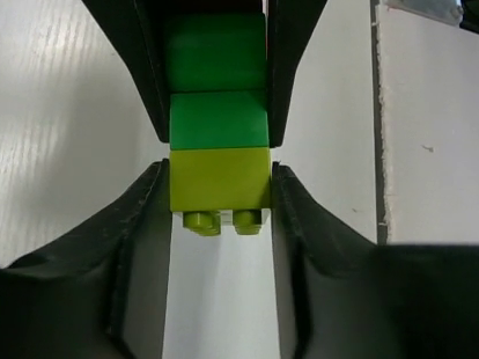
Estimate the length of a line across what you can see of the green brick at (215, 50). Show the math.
True size ≈ 2.4 cm
Edge pixels: (215, 14), (215, 90)
Size in the image = 90 - 14 = 76 px
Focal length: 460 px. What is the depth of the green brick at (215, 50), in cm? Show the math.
Depth = focal length · true size / size in the image = 460 · 2.4 / 76 = 14.5 cm
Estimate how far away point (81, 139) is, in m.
0.267
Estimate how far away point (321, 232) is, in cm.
9.0
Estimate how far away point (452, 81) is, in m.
0.387
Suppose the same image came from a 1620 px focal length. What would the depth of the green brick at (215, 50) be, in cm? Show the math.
Depth = focal length · true size / size in the image = 1620 · 2.4 / 76 = 51.2 cm
